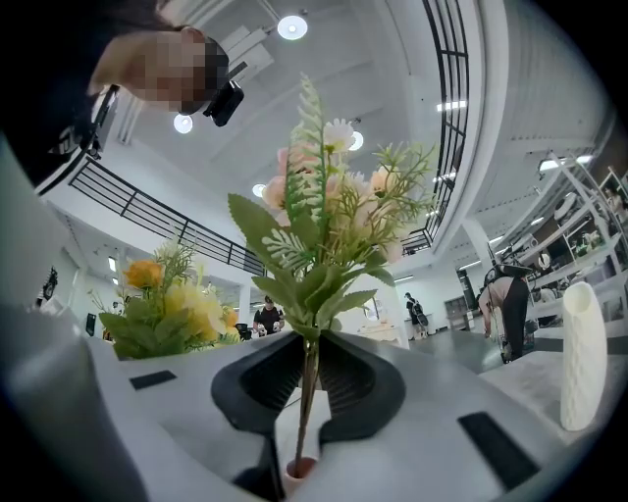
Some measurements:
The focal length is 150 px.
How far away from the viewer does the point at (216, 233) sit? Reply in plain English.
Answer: Depth: 3.46m.
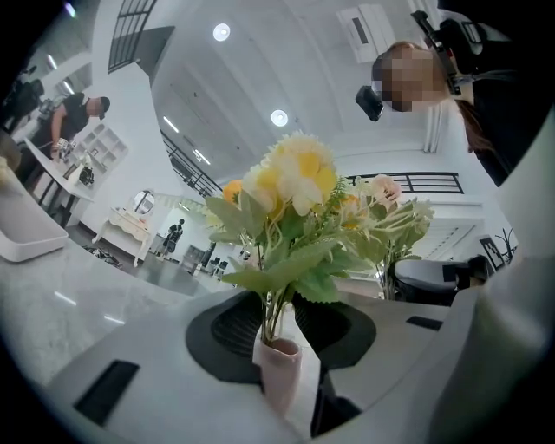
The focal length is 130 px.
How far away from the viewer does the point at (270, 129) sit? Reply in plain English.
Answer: Depth: 3.97m.
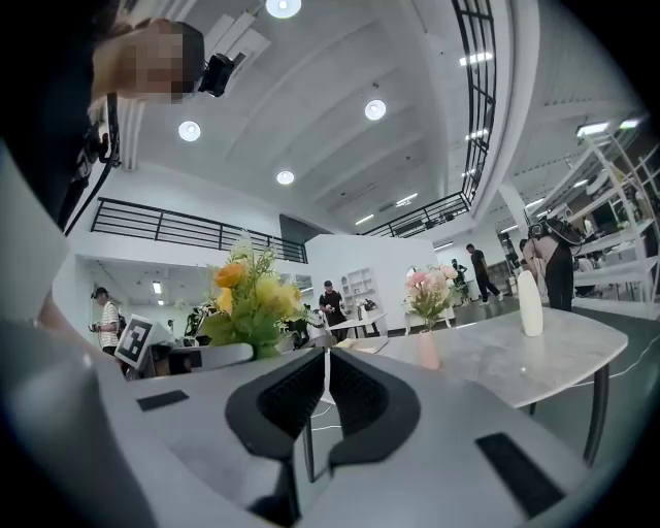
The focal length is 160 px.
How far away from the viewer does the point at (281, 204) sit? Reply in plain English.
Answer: Depth: 4.71m.
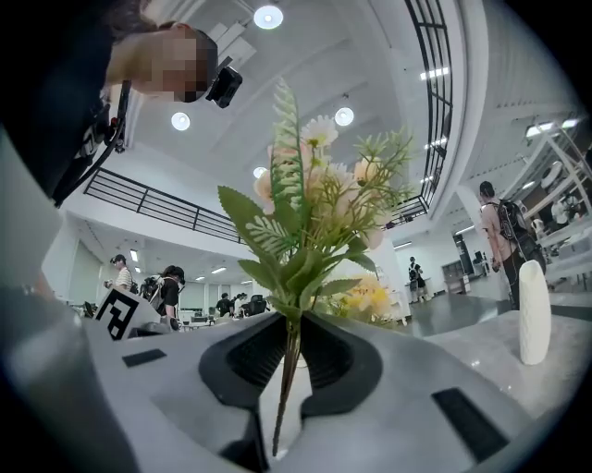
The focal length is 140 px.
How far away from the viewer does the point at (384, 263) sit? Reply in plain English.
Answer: Depth: 2.81m.
